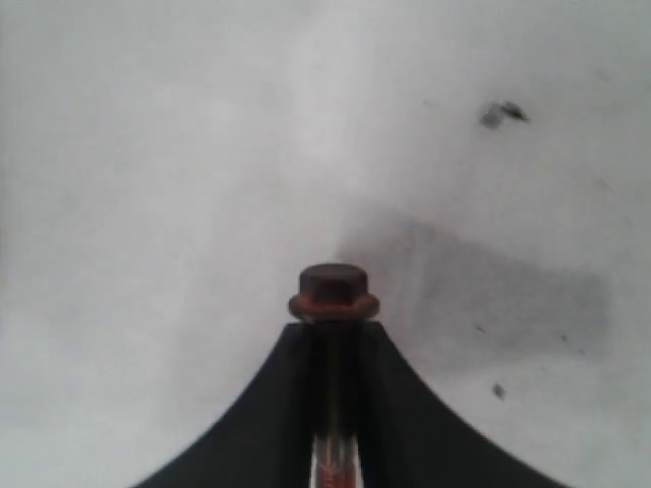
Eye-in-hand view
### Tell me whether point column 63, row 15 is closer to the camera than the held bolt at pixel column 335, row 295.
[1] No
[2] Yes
[1] No

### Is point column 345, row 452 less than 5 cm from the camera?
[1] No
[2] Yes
[1] No

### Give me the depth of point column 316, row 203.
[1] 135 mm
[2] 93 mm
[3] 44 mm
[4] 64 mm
[1] 135 mm

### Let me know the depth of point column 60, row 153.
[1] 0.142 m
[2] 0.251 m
[1] 0.142 m

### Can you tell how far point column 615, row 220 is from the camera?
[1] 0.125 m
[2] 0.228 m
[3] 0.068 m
[1] 0.125 m

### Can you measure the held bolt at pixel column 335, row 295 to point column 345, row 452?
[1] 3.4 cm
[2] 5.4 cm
[1] 3.4 cm

